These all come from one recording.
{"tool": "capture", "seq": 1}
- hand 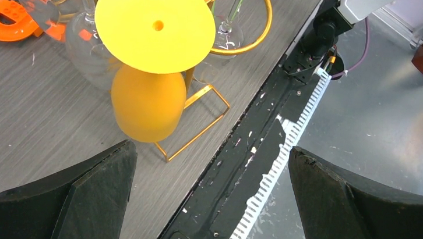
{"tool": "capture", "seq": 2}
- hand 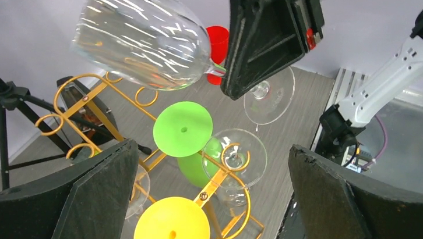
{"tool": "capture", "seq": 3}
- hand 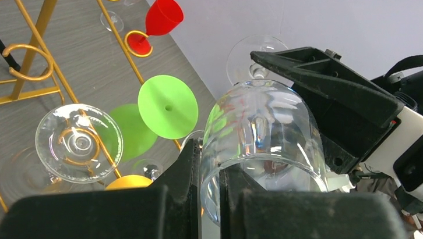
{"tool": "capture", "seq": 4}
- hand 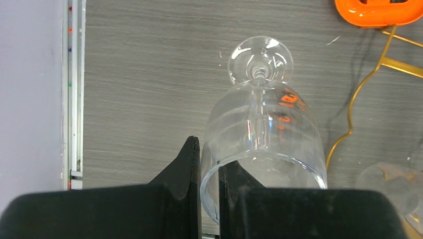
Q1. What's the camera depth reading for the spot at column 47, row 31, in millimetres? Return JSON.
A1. {"answer_mm": 461}

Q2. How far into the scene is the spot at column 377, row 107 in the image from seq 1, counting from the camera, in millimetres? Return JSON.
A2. {"answer_mm": 614}

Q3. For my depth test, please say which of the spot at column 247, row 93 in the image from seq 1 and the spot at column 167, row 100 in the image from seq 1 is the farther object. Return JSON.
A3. {"answer": "spot at column 247, row 93 in the image from seq 1"}

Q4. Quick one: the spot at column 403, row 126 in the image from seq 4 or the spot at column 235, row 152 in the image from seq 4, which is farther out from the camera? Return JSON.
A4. {"answer": "spot at column 403, row 126 in the image from seq 4"}

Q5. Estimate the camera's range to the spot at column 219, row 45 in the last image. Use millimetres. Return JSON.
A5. {"answer_mm": 425}

